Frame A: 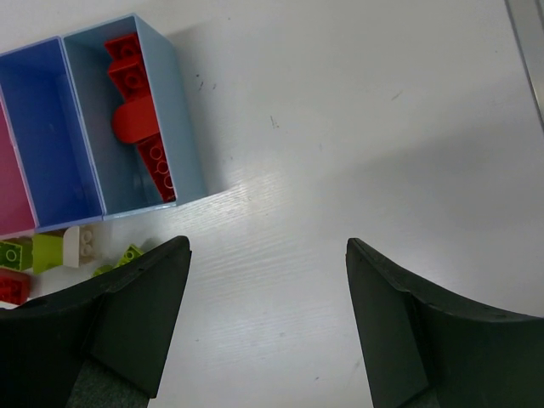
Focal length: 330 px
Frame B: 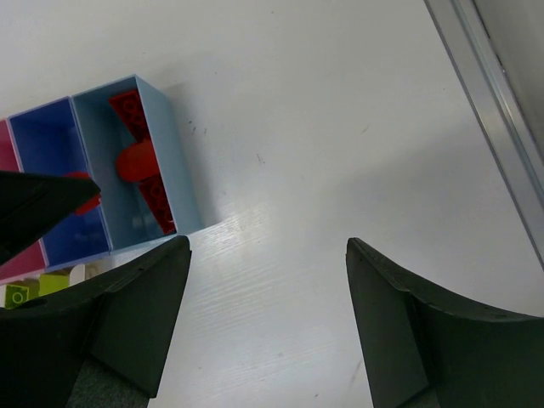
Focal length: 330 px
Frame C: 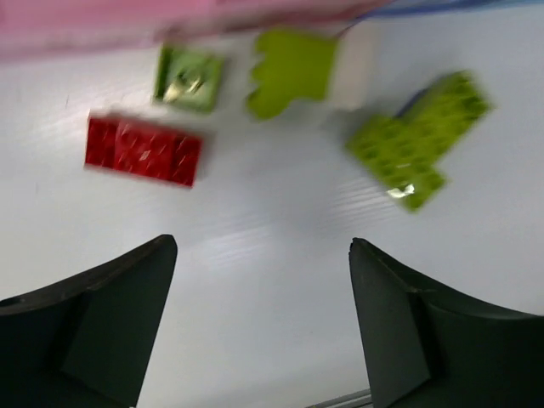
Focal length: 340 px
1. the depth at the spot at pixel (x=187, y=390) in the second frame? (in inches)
I'd estimate 15.8 in.
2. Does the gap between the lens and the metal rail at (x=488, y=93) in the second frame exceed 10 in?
Yes.
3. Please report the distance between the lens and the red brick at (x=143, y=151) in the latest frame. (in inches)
Its depth is about 7.6 in.
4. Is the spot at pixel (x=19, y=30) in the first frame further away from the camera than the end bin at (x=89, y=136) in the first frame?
Yes.
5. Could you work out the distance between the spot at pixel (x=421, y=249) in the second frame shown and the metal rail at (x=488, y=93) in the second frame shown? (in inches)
Just about 7.3 in.
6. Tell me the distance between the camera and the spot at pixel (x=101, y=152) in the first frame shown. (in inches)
It's roughly 12.2 in from the lens.
